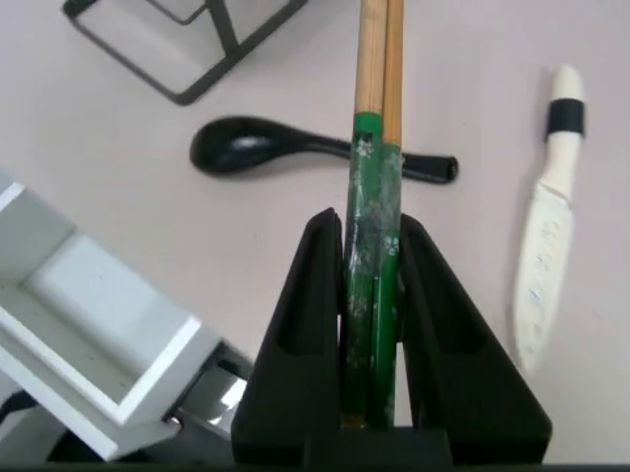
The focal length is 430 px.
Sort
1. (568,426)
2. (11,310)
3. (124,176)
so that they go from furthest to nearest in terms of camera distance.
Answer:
(11,310) → (124,176) → (568,426)

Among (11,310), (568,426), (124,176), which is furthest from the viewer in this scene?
(11,310)

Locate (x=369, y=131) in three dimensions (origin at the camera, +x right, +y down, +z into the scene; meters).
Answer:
(0.015, -0.028, 0.114)

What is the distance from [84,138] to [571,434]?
1.079ft

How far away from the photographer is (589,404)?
222 mm

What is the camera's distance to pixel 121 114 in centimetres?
28.1

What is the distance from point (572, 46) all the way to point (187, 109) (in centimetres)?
27.9

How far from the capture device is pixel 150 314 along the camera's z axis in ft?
2.091

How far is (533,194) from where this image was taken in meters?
0.260

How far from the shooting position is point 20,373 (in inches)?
18.66

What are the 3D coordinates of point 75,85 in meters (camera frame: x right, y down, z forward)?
(-0.156, -0.099, 0.290)

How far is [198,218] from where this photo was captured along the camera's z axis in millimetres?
257

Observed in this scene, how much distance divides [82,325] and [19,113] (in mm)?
417

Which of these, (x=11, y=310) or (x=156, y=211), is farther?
(x=11, y=310)

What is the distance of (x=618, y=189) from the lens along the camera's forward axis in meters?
0.266

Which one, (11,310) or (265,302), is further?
(11,310)

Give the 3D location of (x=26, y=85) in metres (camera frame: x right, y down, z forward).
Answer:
(-0.188, -0.098, 0.290)

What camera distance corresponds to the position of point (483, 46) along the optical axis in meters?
0.304

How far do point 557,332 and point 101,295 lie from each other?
0.610 metres

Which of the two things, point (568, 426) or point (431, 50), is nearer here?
point (568, 426)

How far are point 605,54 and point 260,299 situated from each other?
0.303 m

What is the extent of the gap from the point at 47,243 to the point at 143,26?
0.466 meters

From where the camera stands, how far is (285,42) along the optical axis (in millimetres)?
302
